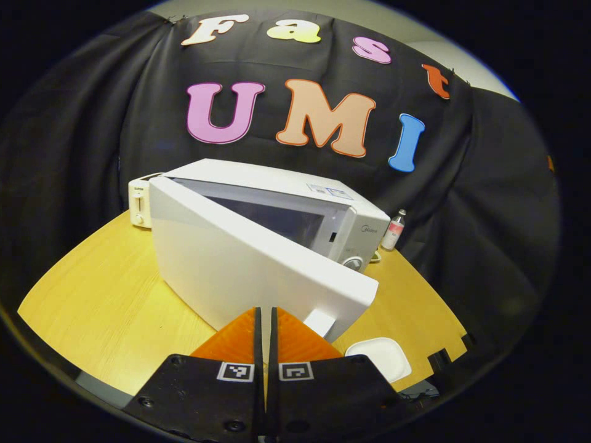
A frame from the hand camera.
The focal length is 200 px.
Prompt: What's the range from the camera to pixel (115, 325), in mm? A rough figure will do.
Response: ~181 millimetres

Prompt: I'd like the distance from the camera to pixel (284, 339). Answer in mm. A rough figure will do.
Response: ~96 millimetres

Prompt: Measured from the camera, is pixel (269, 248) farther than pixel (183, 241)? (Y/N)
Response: N

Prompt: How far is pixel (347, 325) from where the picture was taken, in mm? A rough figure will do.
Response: ~133 millimetres

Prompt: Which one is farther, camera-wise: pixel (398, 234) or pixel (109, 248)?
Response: Pixel (398, 234)

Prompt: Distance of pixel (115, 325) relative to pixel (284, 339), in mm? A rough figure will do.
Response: ~333 millimetres

